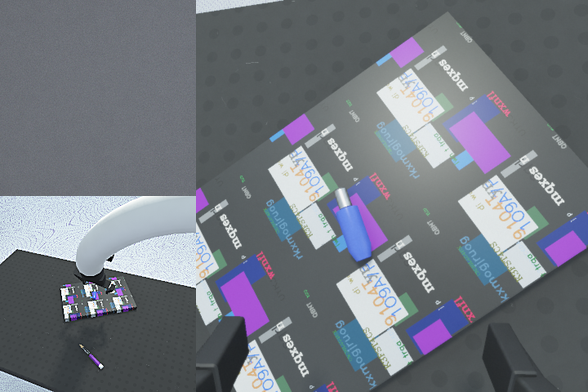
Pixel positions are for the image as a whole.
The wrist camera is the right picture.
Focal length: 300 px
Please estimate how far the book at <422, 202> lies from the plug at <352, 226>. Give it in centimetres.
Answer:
4.6cm
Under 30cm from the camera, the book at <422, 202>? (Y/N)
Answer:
Y
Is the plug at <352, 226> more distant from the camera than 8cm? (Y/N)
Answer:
Y
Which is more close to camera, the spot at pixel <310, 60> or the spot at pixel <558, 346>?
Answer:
the spot at pixel <558, 346>
